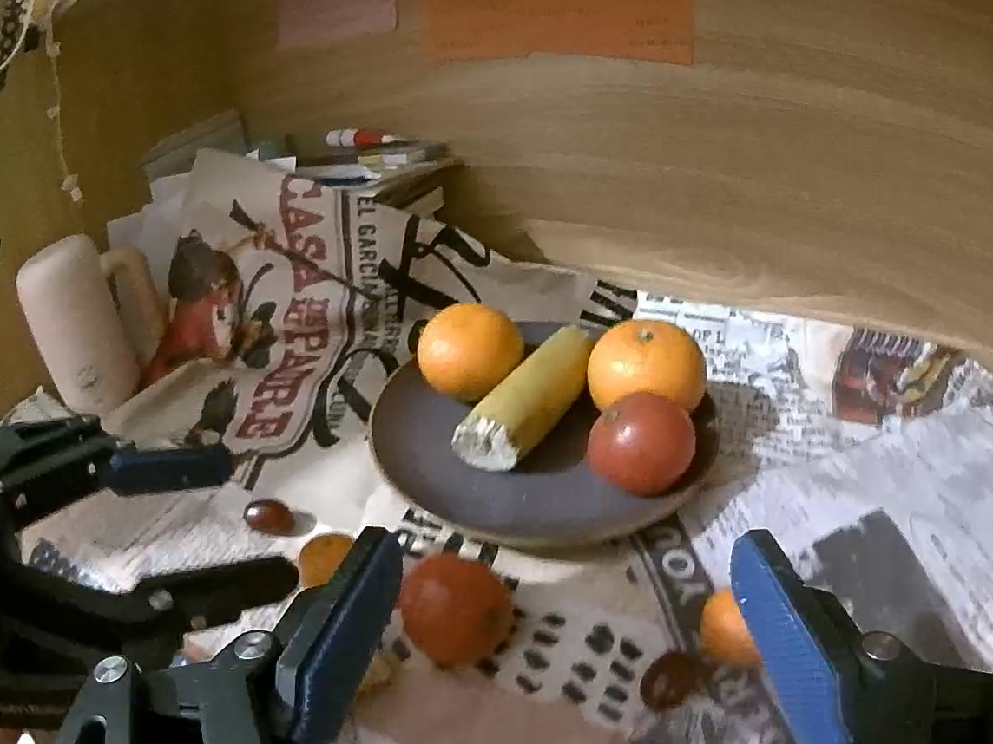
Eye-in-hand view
Looking at a see-through print of this image from behind, is the dark grape at column 671, row 680 to the right or left of the red fruit at column 454, row 610?
left
Which way should a virtual pan shift the view, right or left, so that the dark grape at column 671, row 680 drifts toward the centre?
right
If every pixel's x is replaced by image width minus x, does the red fruit at column 454, row 610 then sit to the right or left of the red apple?
right
Looking at a transparency of this image from its reverse side, is the printed bag at column 293, row 316 to the right or left?
right
